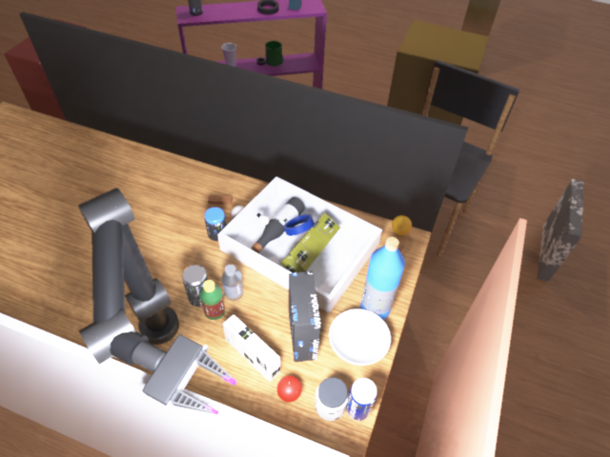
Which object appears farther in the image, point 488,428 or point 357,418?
point 357,418

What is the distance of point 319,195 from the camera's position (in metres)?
2.061

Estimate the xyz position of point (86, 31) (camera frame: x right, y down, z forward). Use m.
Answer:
(-0.825, -0.742, 1.883)

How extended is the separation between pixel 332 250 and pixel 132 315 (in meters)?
0.616

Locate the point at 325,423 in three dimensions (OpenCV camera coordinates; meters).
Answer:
(0.051, 0.481, 1.218)

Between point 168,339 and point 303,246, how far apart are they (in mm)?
454

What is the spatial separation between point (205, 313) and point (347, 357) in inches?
16.15

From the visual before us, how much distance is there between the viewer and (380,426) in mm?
2114

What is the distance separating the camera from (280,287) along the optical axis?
4.808ft

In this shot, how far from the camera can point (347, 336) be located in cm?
136.3

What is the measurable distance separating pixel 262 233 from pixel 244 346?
399mm

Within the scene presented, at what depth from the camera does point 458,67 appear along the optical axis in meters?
2.446

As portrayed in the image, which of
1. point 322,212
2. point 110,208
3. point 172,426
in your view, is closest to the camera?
point 110,208

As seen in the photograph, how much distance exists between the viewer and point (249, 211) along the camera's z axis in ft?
5.162

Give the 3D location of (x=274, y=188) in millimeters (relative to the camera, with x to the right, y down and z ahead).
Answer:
(-103, -135, 1649)

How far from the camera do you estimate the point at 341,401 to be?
3.797ft

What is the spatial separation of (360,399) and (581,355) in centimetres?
171.8

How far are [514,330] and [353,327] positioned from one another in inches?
54.76

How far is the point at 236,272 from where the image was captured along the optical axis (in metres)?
1.369

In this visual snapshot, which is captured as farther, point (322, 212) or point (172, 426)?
point (322, 212)

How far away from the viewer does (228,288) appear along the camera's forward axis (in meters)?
1.384

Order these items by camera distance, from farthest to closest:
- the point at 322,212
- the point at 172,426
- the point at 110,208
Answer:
1. the point at 322,212
2. the point at 172,426
3. the point at 110,208
